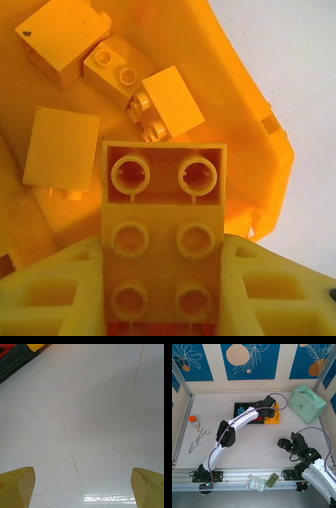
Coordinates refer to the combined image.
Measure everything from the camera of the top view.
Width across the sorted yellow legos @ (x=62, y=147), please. Around 3.1 centimeters.
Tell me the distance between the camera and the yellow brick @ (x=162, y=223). Around 8.1 centimeters.
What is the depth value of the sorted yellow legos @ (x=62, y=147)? Around 16.2 centimeters.
